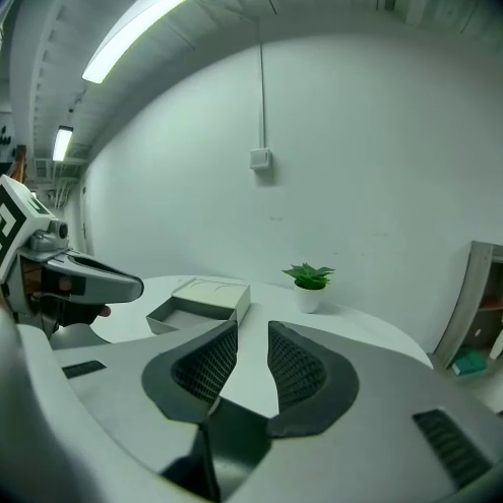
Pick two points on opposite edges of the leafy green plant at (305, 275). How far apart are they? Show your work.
Actual size ~ 16.3 cm
Endpoints: (283, 272), (329, 280)
Size in the image = sqrt((329 - 283)**2 + (280 - 272)**2) = 47 px
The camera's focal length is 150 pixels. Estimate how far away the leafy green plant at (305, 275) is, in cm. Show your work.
Distance = focal length * actual size / size in the image = 150 * 16.3 / 47 = 52.0 cm
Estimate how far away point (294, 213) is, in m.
0.644
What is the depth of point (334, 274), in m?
0.617
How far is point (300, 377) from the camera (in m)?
0.068
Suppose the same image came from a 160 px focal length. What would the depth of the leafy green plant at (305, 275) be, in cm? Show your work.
Distance = focal length * actual size / size in the image = 160 * 16.3 / 47 = 55.5 cm
